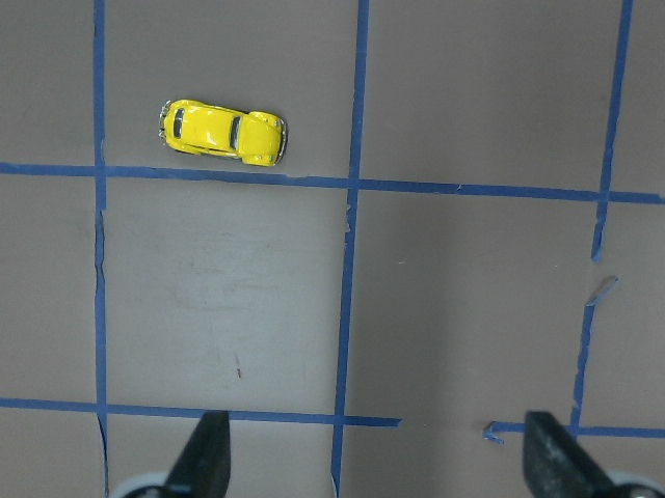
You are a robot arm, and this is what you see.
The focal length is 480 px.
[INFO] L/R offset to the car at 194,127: Left: 136 mm.
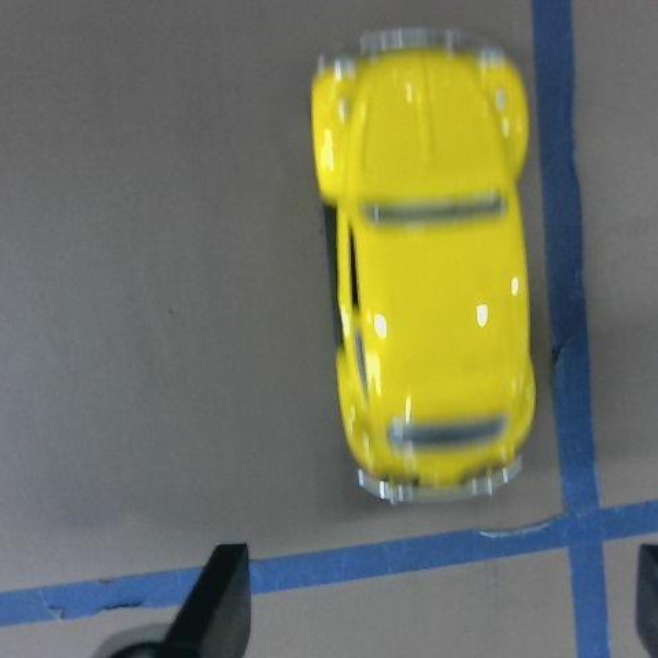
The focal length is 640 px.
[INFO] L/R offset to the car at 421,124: Left: 6 mm.
